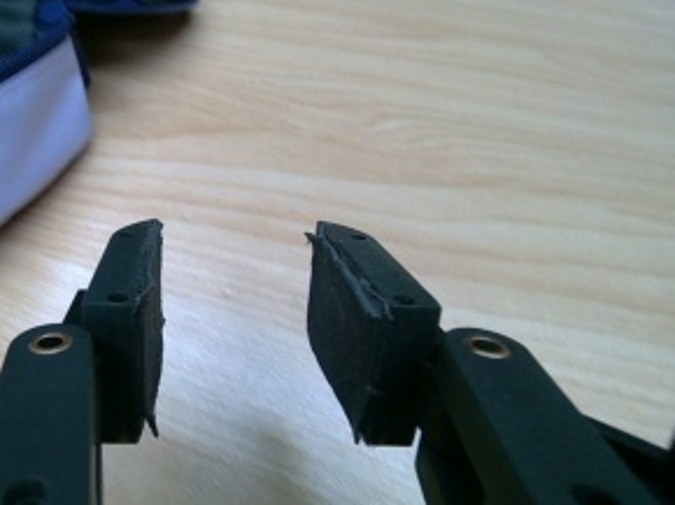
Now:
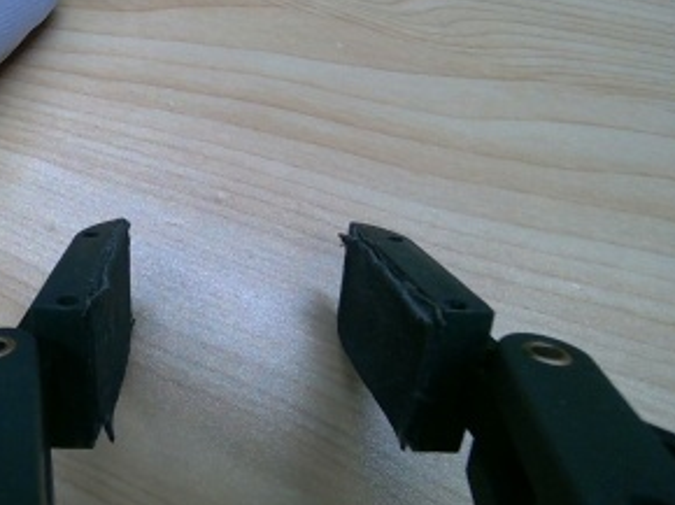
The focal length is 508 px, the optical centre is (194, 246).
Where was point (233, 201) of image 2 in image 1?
[239, 296]
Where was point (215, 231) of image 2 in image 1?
[224, 322]
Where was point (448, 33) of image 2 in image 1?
[414, 148]
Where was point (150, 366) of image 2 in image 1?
[173, 439]
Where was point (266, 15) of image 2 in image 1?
[262, 138]
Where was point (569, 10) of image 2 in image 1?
[515, 125]
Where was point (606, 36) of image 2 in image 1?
[547, 146]
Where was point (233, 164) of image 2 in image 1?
[238, 265]
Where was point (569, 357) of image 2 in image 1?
on the gripper
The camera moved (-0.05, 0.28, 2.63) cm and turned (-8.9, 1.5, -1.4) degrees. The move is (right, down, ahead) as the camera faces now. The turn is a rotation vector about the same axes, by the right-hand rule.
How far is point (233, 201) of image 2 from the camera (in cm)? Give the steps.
In image 1: (239, 296)
Lens distortion: small
Corrected for the turn = (239, 296) rotated by (8.9, -1.5, 1.4) degrees = (225, 218)
Parallax in y = 218 − 201 = 17 px
Pixels from centre = 218 − 246 = -28 px
Depth = (focal length × move down − pixels from centre × move ahead) ÷ parallax = (508 × 0.28 − (-28) × 2.63) ÷ 17 = (142.24 − (-73.64)) ÷ 17 = 215.88 ÷ 17 = 12.7 cm
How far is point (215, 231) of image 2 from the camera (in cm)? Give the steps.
In image 1: (224, 322)
Lens distortion: small
Corrected for the turn = (224, 322) rotated by (8.9, -1.5, 1.4) degrees = (210, 243)
Parallax in y = 243 − 231 = 12 px
Pixels from centre = 243 − 246 = -3 px
Depth = (focal length × move down − pixels from centre × move ahead) ÷ parallax = (508 × 0.28 − (-3) × 2.63) ÷ 12 = (142.24 − (-7.89)) ÷ 12 = 150.13 ÷ 12 = 12.5 cm
